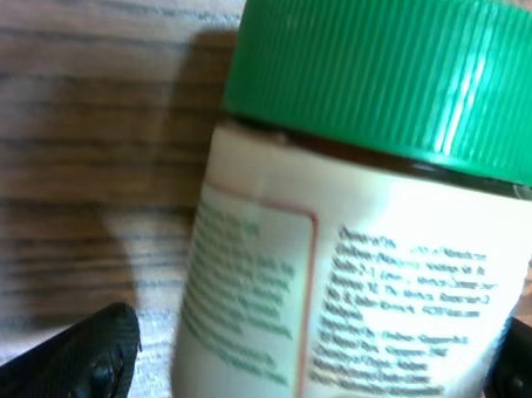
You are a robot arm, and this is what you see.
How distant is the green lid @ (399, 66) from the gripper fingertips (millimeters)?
67
